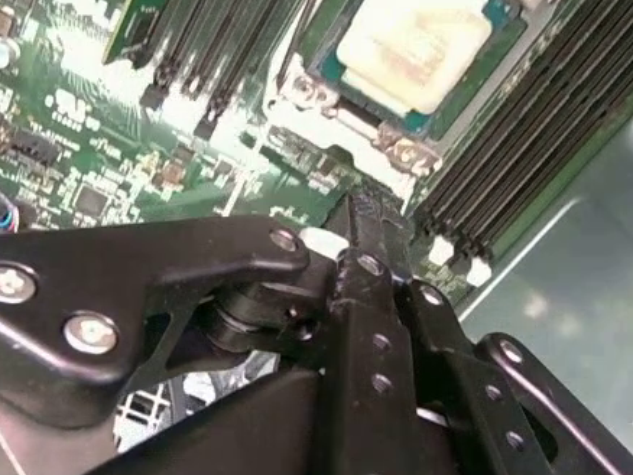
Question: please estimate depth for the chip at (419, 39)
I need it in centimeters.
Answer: 19.8

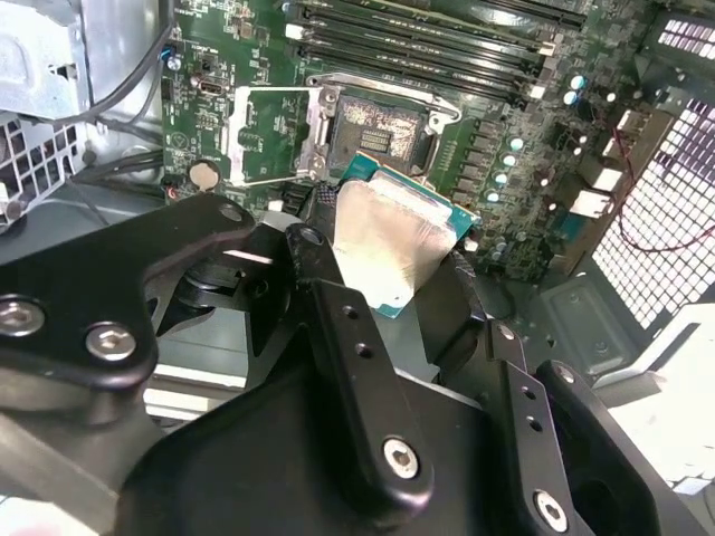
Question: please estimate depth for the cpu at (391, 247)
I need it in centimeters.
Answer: 14.8

